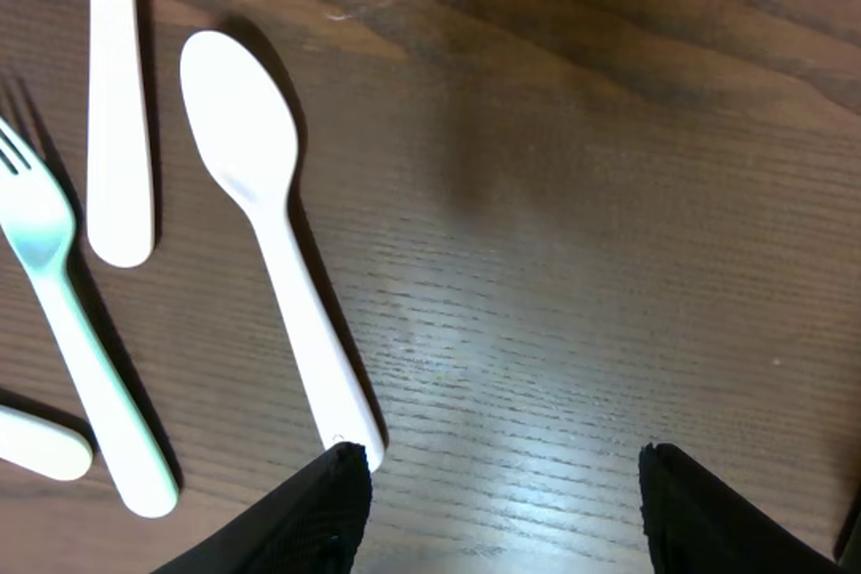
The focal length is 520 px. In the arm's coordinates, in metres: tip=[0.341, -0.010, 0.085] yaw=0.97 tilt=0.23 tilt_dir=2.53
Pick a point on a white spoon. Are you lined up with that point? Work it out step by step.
White spoon: pixel (35, 444)
Going straight down, the gripper lands at: (495, 321)
Gap right in the image ≈ -0.179 m
Gap up in the image ≈ -0.051 m
Image right, in the arm's axes = (cos(yaw), sin(yaw)) = (cos(0.97), sin(0.97)) = (0.565, 0.825)
Image up, in the arm's axes = (-sin(yaw), cos(yaw)) = (-0.825, 0.565)
Move = gap right × image right + gap up × image up = -0.179 × (0.565, 0.825) + (-0.051) × (-0.825, 0.565) = (-0.059, -0.176) m
Target = tip + move = (0.341, -0.010) + (-0.059, -0.176) = (0.282, -0.186) m
Length of the move = √((-0.059)² + (-0.176)²) = 0.186 m
Lined up (within 0.02 m)? 0.186 ≥ 0.02, so no
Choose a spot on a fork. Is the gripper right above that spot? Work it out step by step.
Fork: pixel (24, 193)
Going straight down, the gripper lands at: (495, 321)
Gap right in the image ≈ -0.162 m
Gap up in the image ≈ 0.045 m
Image right, in the arm's axes = (cos(yaw), sin(yaw)) = (cos(0.97), sin(0.97)) = (0.565, 0.825)
Image up, in the arm's axes = (-sin(yaw), cos(yaw)) = (-0.825, 0.565)
Move = gap right × image right + gap up × image up = -0.162 × (0.565, 0.825) + 0.045 × (-0.825, 0.565) = (-0.129, -0.108) m
Target = tip + move = (0.341, -0.010) + (-0.129, -0.108) = (0.212, -0.118) m
Length of the move = √((-0.129)² + (-0.108)²) = 0.168 m
Lined up (within 0.02 m)? 0.168 ≥ 0.02, so no
